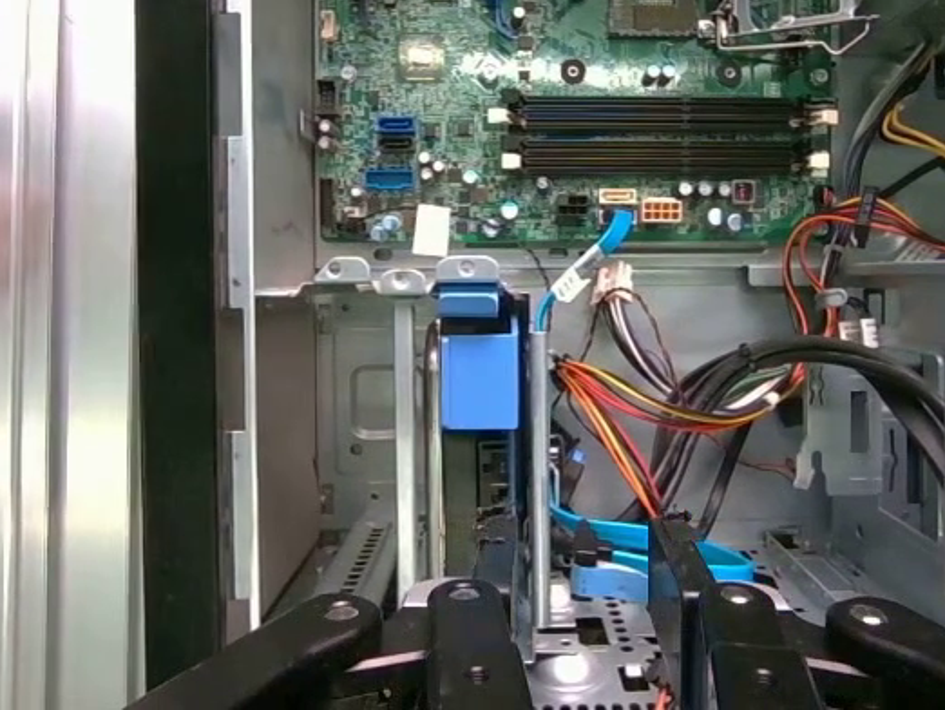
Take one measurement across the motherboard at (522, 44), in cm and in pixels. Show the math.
Physical size ≈ 23.1 cm
Edge pixels: (319, 44), (806, 44)
Size in pixels = 806 − 319 = 487 px
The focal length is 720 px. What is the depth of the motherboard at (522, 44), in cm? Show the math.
Distance from the camera = focal length × physical size ÷ size in pixels = 720 × 23.1 ÷ 487 = 34.2 cm
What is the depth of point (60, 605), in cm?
35.7
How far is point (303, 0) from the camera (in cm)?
32.9
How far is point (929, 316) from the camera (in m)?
0.27
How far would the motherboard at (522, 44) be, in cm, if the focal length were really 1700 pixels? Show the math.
Distance from the camera = focal length × physical size ÷ size in pixels = 1700 × 23.1 ÷ 487 = 80.6 cm
